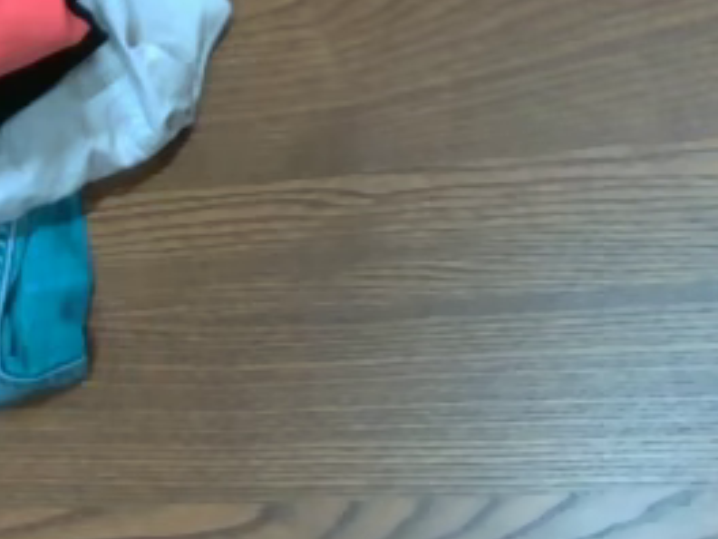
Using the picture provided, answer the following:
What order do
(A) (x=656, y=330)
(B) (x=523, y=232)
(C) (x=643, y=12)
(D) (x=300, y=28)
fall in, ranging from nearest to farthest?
(A) (x=656, y=330), (B) (x=523, y=232), (C) (x=643, y=12), (D) (x=300, y=28)

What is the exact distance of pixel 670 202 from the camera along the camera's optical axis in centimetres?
41.7

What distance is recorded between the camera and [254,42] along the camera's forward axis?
49.1cm

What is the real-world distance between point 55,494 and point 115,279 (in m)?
0.109

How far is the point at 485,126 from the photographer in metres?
0.447

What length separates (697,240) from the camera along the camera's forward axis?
1.339 ft

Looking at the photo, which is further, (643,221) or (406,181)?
(406,181)

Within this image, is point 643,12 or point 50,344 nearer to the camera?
point 50,344

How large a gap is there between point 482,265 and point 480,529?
121 millimetres

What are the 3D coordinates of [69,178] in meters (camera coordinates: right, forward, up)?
(-0.142, 0.431, 0.045)

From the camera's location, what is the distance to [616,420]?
1.259 ft

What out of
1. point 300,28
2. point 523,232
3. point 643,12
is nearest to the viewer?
point 523,232

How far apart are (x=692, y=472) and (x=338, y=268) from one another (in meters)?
0.182

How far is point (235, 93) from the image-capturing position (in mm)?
479

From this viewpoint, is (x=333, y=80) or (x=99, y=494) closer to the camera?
(x=99, y=494)

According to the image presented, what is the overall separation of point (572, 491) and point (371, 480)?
0.284 feet

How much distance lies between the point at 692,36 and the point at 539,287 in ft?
0.511

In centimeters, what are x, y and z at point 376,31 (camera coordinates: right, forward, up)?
(0.9, 48.0, 12.9)

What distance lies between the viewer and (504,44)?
464 mm

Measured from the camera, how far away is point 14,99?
1.338 ft

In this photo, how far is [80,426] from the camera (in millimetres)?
421

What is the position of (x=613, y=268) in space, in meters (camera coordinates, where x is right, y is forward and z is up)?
(0.117, 0.409, 0.001)

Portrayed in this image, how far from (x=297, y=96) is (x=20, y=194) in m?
0.150
